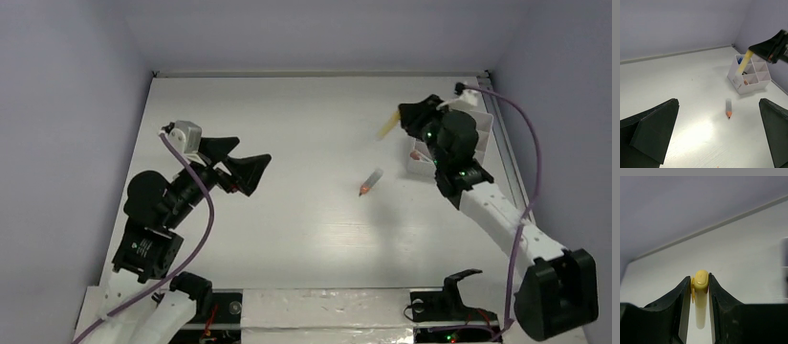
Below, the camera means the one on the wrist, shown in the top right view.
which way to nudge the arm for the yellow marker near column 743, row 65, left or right right
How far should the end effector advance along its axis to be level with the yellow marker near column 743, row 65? Around 303mm forward.
